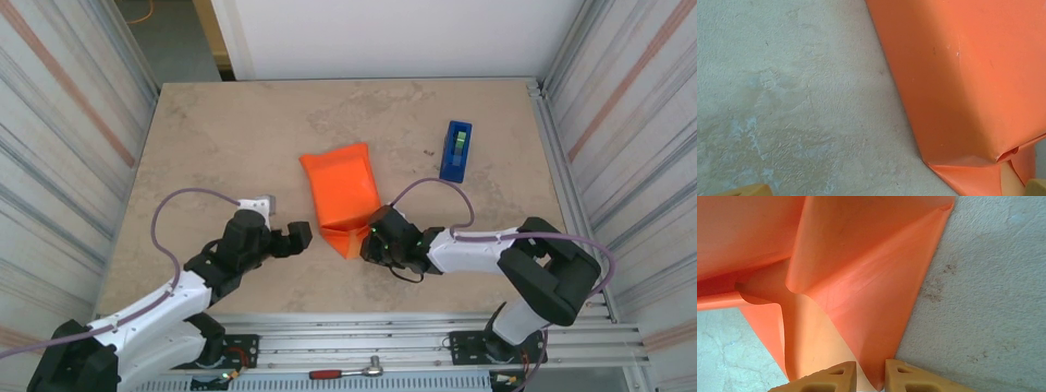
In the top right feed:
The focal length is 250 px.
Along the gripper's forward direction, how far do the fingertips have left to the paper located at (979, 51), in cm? 8.4 cm
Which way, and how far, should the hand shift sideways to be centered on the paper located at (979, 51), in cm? Right 5.2 cm
